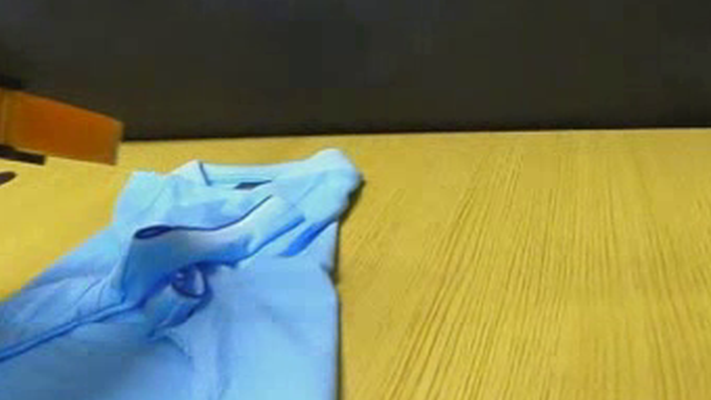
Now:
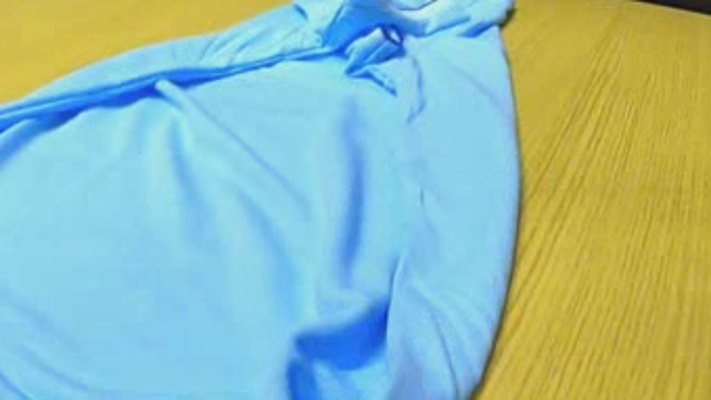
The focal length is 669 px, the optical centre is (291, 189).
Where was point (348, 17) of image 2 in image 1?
[140, 269]
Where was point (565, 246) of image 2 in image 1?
out of view
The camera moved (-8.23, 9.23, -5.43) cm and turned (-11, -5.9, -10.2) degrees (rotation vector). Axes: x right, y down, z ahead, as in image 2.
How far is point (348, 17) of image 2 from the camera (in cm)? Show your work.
Same point in image 1: (140, 269)
Lens distortion: too large to triangulate
Depth ≈ 41.8 cm
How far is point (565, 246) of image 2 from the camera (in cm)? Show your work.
Same point in image 1: out of view, so can't triangulate
Depth ≈ 25.4 cm
